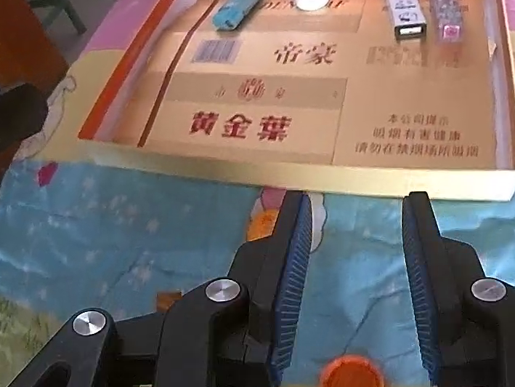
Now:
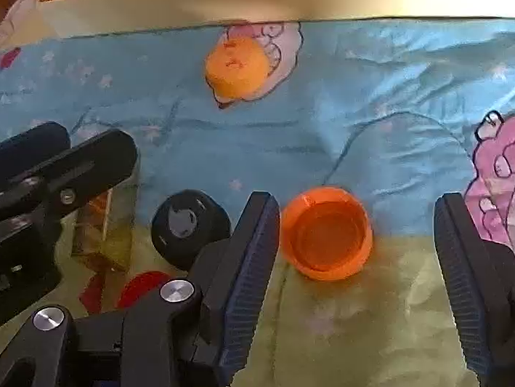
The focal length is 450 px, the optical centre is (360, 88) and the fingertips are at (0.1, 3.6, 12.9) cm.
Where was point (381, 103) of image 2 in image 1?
[391, 281]
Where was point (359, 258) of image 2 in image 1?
out of view
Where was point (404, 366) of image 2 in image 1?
out of view
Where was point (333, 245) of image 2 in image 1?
out of view
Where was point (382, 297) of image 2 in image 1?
out of view
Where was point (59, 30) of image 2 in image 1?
[96, 158]
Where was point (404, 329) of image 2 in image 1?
out of view
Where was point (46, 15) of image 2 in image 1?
[83, 145]
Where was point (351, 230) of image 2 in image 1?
[370, 382]
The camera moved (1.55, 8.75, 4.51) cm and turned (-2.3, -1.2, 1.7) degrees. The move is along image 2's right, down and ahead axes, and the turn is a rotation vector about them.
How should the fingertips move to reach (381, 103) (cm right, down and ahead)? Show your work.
Match in image 1: (391, 281)
Lens distortion: too large to triangulate
Estimated depth ≈ 18.4 cm
Right of the camera = (x − centre x) × depth ÷ focal length = (381 − 360) × 18.4 ÷ 450 = 0.9 cm
Down from the camera = (y − centre y) × depth ÷ focal length = (103 − 88) × 18.4 ÷ 450 = 0.6 cm
Offset = (right, down, depth) − fingertips = (0.9, 0.6, 18.4) − (0.1, 3.6, 12.9) = (0.8, -3.0, 5.5) cm
Between the fingers? no
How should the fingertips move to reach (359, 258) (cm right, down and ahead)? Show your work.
Match in image 1: out of view, so can't triangulate
Estimated depth ≈ 13.6 cm
Right of the camera ≈ 0.0 cm
Down from the camera ≈ 5.4 cm
Offset = (right, down, depth) − fingertips = (0.0, 5.4, 13.6) − (0.1, 3.6, 12.9) = (-0.1, 1.8, 0.7) cm
Between the fingers? no
